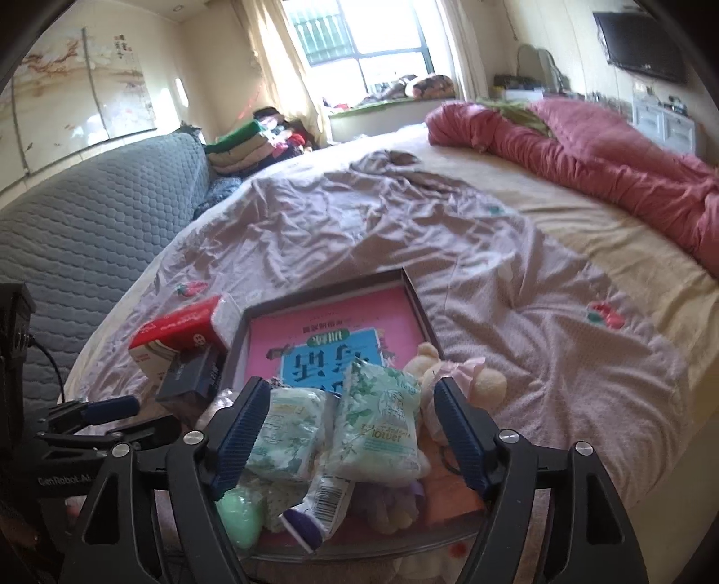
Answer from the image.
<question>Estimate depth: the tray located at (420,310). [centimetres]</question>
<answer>about 29.0 centimetres</answer>
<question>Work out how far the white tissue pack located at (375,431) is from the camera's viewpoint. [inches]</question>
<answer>about 5.7 inches</answer>
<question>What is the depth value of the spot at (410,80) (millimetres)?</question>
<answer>about 2358 millimetres</answer>
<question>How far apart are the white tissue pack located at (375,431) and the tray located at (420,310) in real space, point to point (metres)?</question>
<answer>about 0.170 metres</answer>
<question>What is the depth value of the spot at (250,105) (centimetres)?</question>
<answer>about 207.6 centimetres</answer>
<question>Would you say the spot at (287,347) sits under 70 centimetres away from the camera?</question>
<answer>yep</answer>
